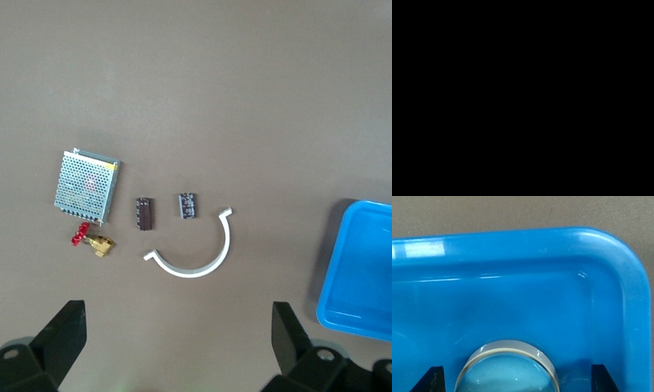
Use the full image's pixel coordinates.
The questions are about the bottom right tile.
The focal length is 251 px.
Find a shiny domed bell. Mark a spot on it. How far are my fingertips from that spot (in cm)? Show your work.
Where the fingertips would meet: pixel (517, 369), depth: about 16.4 cm
Shiny domed bell: pixel (509, 377), depth: about 12.9 cm
Forward = object depth - fingertip depth = 12.9 - 16.4 = -3.5 cm
Right of the fingertips: about -0.2 cm
Down from the fingertips: about -0.8 cm
Distance = sqrt(forward^2 + right^2 + down^2) = sqrt((-3.5)^2 + (-0.2)^2 + (-0.8)^2) = 3.6 cm
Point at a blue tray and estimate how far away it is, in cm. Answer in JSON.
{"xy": [520, 240], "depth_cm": 12.1}
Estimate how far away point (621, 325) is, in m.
0.125
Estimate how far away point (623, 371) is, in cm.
12.6
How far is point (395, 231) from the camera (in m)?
0.156
